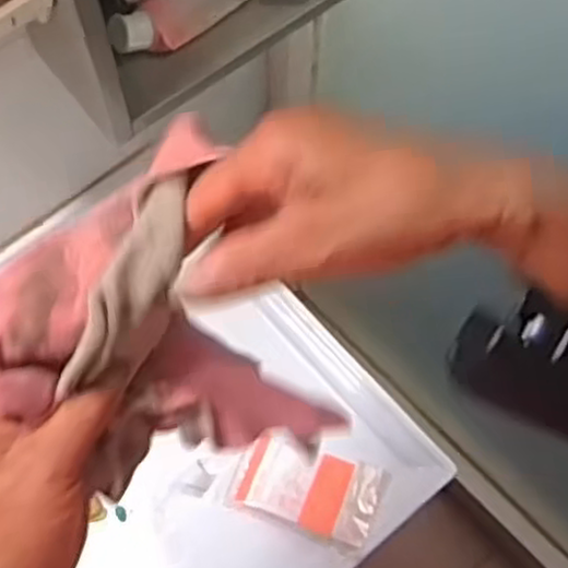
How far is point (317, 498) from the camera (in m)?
0.723
